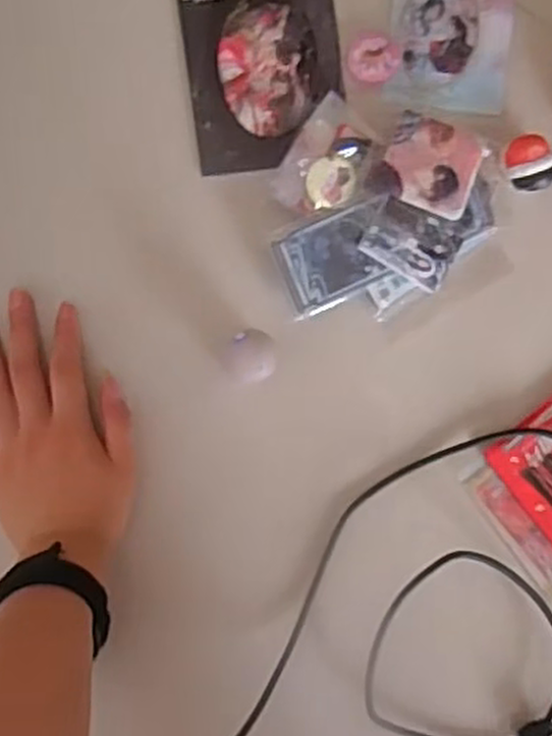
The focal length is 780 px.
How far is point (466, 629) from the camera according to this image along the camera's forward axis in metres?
0.523

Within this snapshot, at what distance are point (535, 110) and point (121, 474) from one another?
0.357 metres

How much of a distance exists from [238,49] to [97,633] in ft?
1.183

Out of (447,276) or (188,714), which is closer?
(188,714)

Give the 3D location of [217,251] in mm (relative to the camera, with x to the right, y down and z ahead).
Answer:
(-38, -74, 507)

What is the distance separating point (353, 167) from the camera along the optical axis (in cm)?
49.9

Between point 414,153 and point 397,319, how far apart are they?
0.340ft

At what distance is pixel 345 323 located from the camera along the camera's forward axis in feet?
1.693

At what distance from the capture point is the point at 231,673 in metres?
0.491

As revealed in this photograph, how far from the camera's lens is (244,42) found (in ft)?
1.631

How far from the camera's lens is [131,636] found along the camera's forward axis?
484 millimetres

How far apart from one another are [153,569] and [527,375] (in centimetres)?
27.9

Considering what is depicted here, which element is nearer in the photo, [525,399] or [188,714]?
[188,714]

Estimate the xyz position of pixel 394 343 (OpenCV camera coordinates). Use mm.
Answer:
(77, -15, 522)

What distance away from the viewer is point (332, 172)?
0.496m

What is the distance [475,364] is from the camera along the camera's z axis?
1.743 feet

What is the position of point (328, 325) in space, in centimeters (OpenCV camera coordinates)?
(3.4, -2.7, 51.6)

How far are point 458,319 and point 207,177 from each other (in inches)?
7.47

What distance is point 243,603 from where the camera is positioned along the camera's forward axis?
0.503 metres
